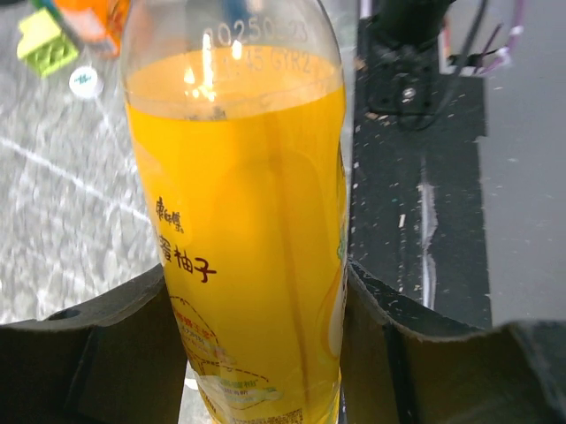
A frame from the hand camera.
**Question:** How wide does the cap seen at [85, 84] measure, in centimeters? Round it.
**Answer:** It's about 3 cm across.

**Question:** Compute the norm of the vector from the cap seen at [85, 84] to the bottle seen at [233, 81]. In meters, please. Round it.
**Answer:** About 0.37 m, straight-line.

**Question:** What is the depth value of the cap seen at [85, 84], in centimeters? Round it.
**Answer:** It's about 35 cm away.

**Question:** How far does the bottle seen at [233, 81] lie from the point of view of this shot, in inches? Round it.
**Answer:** Close to 2 in.

